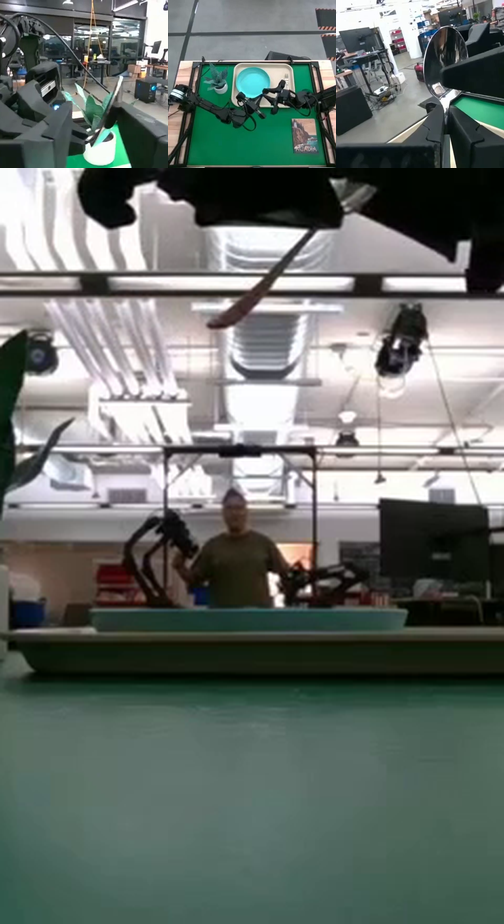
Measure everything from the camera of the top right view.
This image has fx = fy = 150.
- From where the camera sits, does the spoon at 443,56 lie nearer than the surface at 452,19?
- Yes.
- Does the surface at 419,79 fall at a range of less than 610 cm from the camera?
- Yes.
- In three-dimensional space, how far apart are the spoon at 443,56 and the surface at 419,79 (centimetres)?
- 387.5 cm.
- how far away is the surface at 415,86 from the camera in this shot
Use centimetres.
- 379.6 cm.
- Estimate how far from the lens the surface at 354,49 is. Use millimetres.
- 3258 mm.
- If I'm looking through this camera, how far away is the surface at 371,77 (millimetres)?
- 4152 mm.
